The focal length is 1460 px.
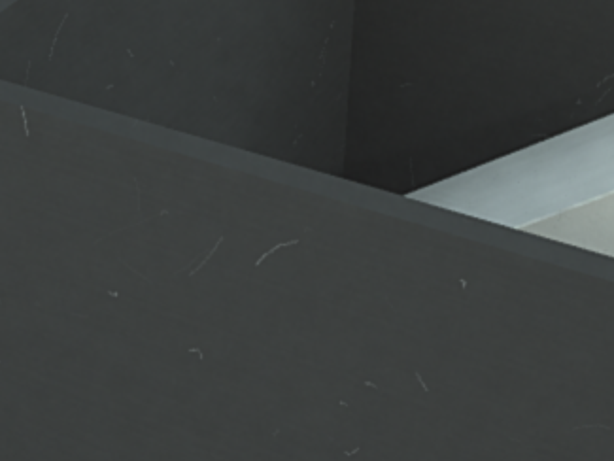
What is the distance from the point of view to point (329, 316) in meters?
0.355

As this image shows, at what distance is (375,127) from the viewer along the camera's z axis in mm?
685

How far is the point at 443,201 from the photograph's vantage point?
1.720 ft

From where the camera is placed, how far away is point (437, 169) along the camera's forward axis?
0.682m

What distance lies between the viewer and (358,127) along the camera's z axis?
689 millimetres

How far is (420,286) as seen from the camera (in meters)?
0.337

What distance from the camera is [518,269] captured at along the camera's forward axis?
1.059 feet

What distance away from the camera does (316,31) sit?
2.050 feet
